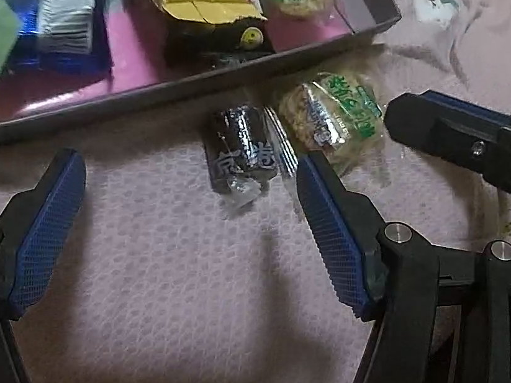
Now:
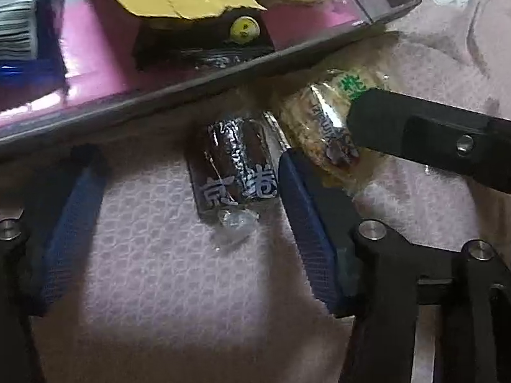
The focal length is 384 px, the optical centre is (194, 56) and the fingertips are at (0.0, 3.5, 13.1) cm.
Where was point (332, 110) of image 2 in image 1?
[319, 103]
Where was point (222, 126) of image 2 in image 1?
[232, 111]
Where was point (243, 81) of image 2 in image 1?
[249, 80]
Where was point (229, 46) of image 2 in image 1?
[239, 51]
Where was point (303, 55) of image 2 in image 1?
[299, 59]
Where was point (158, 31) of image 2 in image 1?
[184, 36]
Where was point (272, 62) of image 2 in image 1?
[272, 62]
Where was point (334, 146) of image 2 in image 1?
[320, 131]
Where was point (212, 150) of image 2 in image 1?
[224, 130]
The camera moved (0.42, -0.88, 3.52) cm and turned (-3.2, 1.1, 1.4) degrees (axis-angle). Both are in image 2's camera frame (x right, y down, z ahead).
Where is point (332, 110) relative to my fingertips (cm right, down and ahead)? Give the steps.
Match in image 1: (319, 103)
Lens distortion: small
Corrected for the turn = (319, 103) rotated by (3.2, -1.1, -1.4) degrees = (311, 78)
Disparity in y = 78 - 110 = -32 px
Pixels from centre = 78 - 56 = 22 px
Depth = (focal length * move down - pixels from centre * move ahead) / disparity = (384 * (-0.88) - 22 * 3.52) / (-32) = (-337.92 - 77.44) / (-32) = -415.36 / (-32) = 13.0 cm
Right of the camera ≈ 4.9 cm
Down from the camera ≈ 1.9 cm
From the fingertips = (right, down, depth) - fingertips = (4.9, 1.9, 13.0) - (0.0, 3.5, 13.1) = (4.9, -1.6, -0.1) cm
Would the fingertips close on that exact spot? maybe
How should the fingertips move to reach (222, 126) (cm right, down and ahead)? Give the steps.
Match in image 1: (232, 111)
Lens distortion: small
Corrected for the turn = (232, 111) rotated by (3.2, -1.1, -1.4) degrees = (225, 88)
Disparity in y = 88 - 126 = -38 px
Pixels from centre = 88 - 56 = 32 px
Depth = (focal length * move down - pixels from centre * move ahead) / disparity = (384 * (-0.88) - 32 * 3.52) / (-38) = (-337.92 - 112.64) / (-38) = -450.56 / (-38) = 11.9 cm
Right of the camera = (x - centre x) * depth / focal length = (222 - 194) * 11.9 / 384 = 0.9 cm
Down from the camera = (y - centre y) * depth / focal length = (126 - 56) * 11.9 / 384 = 2.2 cm
From the fingertips = (right, down, depth) - fingertips = (0.9, 2.2, 11.9) - (0.0, 3.5, 13.1) = (0.9, -1.3, -1.2) cm
Would the fingertips close on that exact spot? maybe
